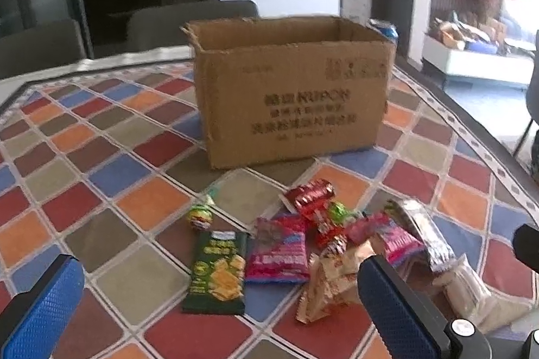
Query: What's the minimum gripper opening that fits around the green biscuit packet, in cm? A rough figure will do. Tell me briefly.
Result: 5 centimeters, roughly.
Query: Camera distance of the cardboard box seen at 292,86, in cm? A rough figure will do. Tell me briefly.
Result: 35 centimeters, roughly.
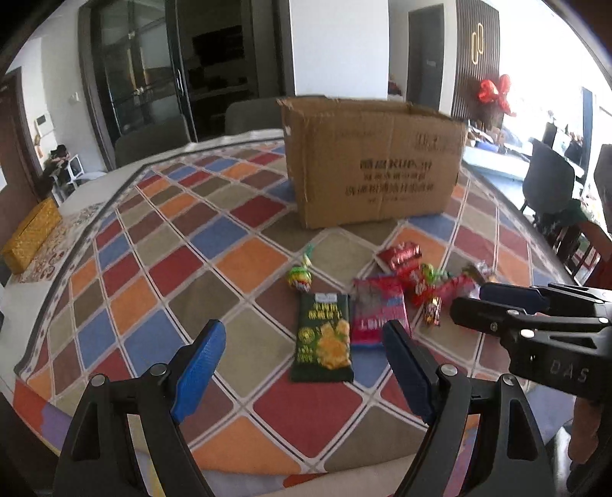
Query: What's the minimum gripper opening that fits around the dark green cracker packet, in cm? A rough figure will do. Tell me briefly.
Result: 5 centimeters, roughly.
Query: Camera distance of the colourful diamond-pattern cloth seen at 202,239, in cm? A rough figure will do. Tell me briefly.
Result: 31 centimeters, roughly.
